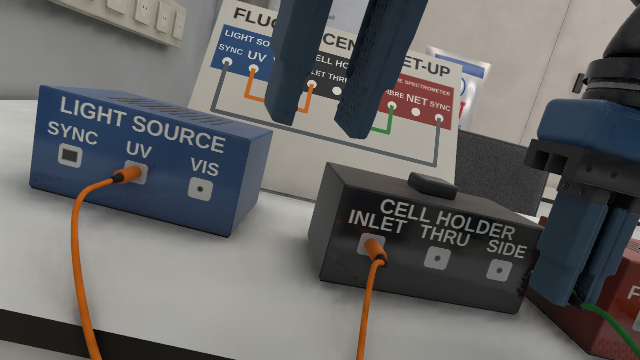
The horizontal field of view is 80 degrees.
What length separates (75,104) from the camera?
335 millimetres

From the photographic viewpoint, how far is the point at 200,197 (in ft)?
1.14

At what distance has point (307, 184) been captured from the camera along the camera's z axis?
0.56 metres

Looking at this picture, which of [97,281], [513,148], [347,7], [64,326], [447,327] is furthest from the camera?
[347,7]

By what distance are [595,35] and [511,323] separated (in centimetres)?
247.8

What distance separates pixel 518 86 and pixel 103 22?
6.888 ft

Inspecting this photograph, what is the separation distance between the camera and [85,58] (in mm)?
954

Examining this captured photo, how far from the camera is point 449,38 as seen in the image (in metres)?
2.15

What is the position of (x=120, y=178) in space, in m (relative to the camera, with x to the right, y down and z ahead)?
(-0.164, -0.001, 0.315)

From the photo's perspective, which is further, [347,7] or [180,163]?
[347,7]

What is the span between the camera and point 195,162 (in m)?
0.34

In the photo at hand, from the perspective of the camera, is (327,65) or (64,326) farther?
(327,65)

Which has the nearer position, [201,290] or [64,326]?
[64,326]

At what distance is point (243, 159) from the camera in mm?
339

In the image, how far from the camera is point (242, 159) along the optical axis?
0.34 metres

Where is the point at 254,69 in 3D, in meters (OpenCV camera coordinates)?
(-0.102, -0.171, 0.596)

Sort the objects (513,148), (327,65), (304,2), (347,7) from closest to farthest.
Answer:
(304,2), (327,65), (513,148), (347,7)

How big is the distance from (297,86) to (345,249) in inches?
6.72

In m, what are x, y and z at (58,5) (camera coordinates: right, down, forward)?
(-0.557, -0.372, 0.818)

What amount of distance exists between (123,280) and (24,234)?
90mm

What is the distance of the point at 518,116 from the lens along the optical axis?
224.7cm

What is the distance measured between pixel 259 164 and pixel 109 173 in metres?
0.14

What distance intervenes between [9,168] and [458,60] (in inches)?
76.45
